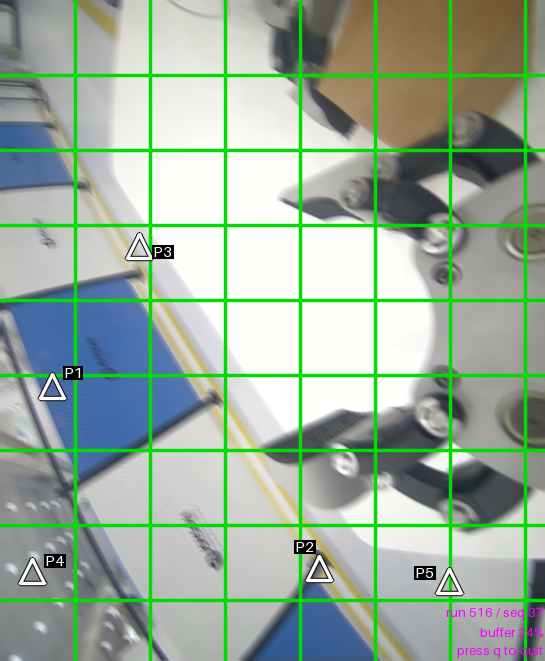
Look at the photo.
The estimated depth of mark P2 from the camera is one hundred seventy-three centimetres.
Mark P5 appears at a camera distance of one hundred eight centimetres.
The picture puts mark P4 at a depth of two hundred twenty-two centimetres.
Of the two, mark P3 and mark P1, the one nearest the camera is mark P1.
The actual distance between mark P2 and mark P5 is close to one hundred centimetres.
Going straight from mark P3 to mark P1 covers one hundred thirty-one centimetres.
